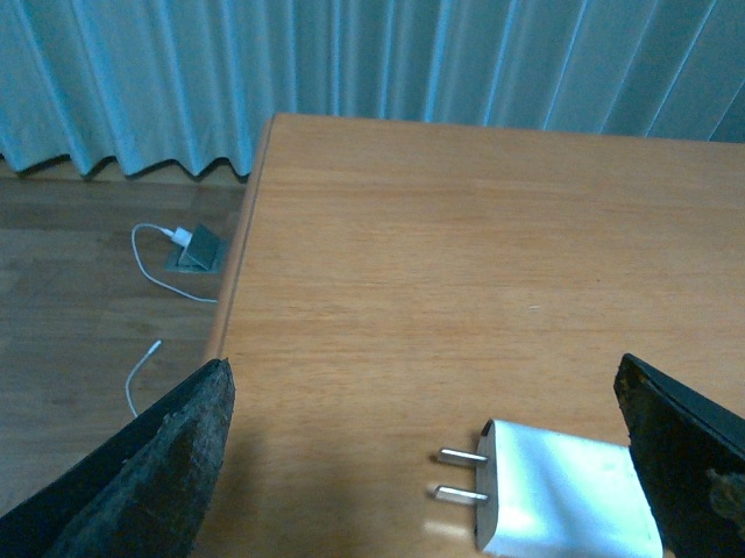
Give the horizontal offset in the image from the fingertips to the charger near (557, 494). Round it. right 5 cm
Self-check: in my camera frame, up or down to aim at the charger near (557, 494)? down
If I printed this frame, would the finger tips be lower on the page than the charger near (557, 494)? no
